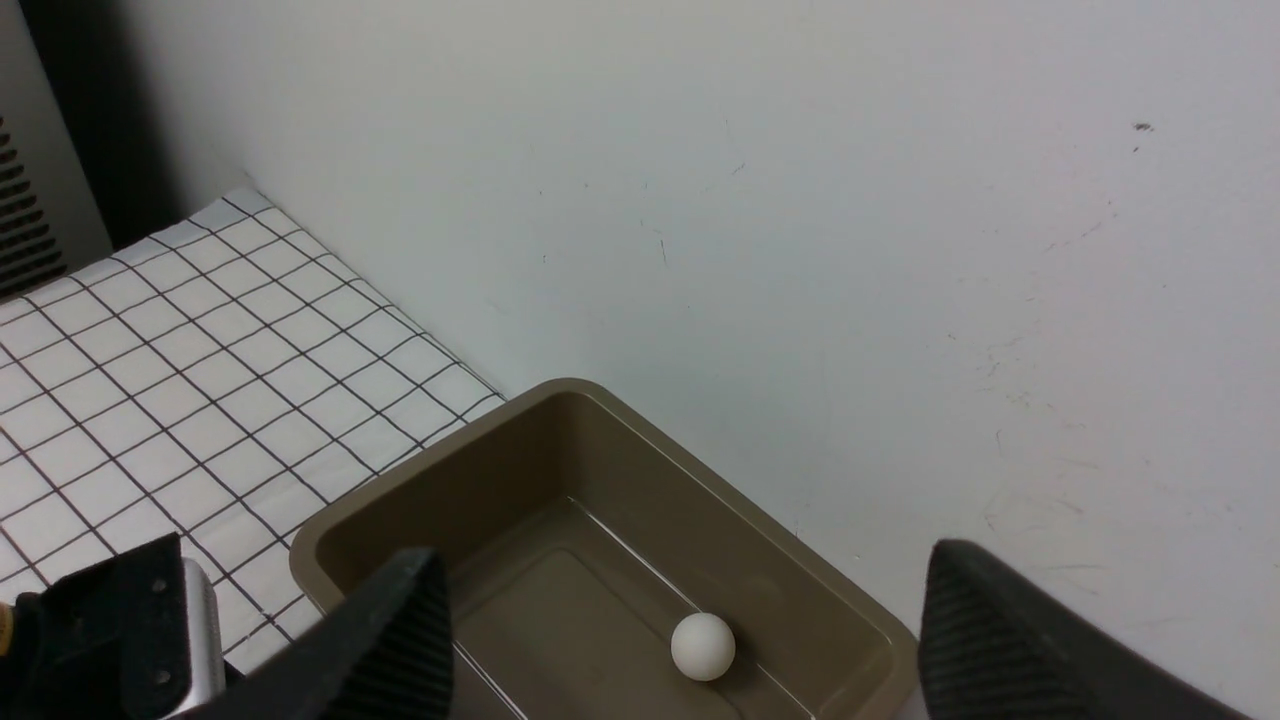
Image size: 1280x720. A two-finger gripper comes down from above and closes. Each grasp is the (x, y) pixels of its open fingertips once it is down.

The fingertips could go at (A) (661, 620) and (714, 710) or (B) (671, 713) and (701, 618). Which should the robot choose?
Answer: A

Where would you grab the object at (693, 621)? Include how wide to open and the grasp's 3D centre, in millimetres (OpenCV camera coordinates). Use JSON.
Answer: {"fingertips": [[666, 628], [719, 698]], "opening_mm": 56, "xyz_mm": [21, 180, 570]}

